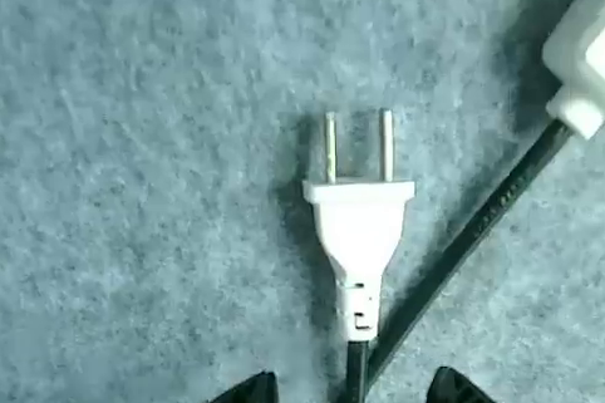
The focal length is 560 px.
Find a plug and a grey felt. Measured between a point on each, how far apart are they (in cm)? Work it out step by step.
Plug: at (357, 214), depth ≈ 11.8 cm
Grey felt: at (114, 257), depth ≈ 13.1 cm
Difference in the image plane ≈ 5.6 cm
Depth difference = 13.1 - 11.8 = 1.3 cm
Total distance = √(difference in the image plane² + depth difference²) = √(5.6² + 1.3²) = 5.7 cm
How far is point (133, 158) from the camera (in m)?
0.12
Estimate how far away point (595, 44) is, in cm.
10.6
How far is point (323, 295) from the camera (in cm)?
13.8
